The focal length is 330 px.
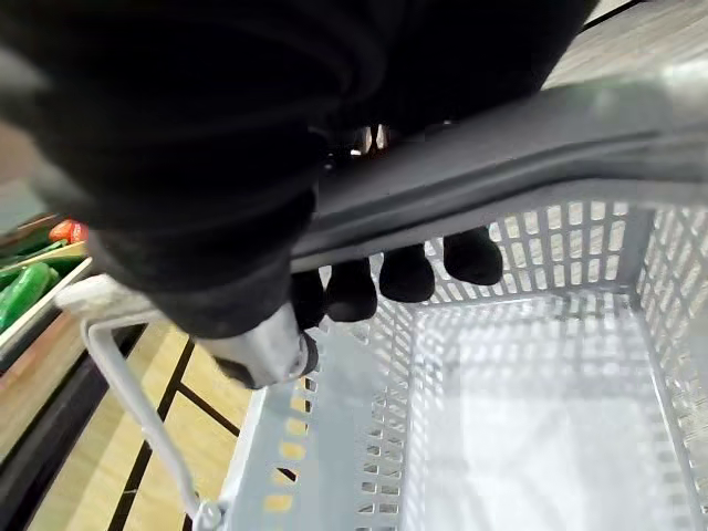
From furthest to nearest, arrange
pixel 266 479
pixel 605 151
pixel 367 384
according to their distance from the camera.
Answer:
1. pixel 367 384
2. pixel 266 479
3. pixel 605 151

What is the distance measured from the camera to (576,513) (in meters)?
0.245

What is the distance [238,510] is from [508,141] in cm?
20.5

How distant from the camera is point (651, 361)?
0.847ft

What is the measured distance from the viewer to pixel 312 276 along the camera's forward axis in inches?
4.50

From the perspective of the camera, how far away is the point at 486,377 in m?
0.315

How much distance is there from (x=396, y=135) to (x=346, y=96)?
2.3cm

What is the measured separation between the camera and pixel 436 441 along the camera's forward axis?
30.7 cm

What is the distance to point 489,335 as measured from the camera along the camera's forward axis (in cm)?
32.8

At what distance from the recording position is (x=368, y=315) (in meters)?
0.123

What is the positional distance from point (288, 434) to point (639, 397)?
0.267m

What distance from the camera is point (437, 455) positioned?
0.302 metres

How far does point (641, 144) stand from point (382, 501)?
30.4 cm

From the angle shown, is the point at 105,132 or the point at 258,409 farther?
the point at 258,409

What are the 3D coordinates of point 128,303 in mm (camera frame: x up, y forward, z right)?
(-9, 128, -83)

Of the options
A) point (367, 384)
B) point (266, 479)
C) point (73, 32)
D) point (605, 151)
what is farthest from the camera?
point (367, 384)

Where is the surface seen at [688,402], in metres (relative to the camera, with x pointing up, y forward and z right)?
(-0.082, 0.216, 0.228)

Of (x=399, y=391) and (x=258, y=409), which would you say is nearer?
(x=258, y=409)

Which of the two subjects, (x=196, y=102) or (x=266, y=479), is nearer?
(x=196, y=102)

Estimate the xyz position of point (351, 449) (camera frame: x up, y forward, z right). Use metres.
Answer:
(-0.133, 0.260, 0.005)

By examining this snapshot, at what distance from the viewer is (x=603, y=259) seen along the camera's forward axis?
0.881ft

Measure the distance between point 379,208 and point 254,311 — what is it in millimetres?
34
